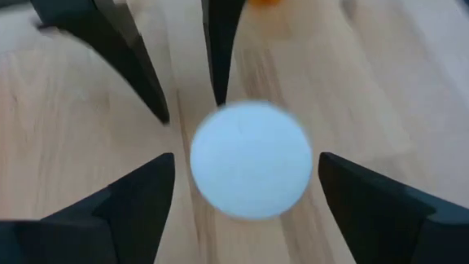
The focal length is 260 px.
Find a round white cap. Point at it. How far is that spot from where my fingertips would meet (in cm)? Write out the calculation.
Where the fingertips would meet: pixel (248, 165), depth ≈ 11.0 cm
Round white cap: pixel (252, 160), depth ≈ 9.3 cm
Ahead = object depth − fingertip depth = 9.3 − 11.0 = -1.7 cm
Right of the fingertips ≈ 0.0 cm
Down from the fingertips ≈ -0.5 cm
Distance = √(ahead² + right² + down²) = √((-1.7)² + 0.0² + (-0.5)²) = 1.8 cm
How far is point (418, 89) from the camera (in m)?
0.17
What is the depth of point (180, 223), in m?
0.15
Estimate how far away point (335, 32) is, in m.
0.20
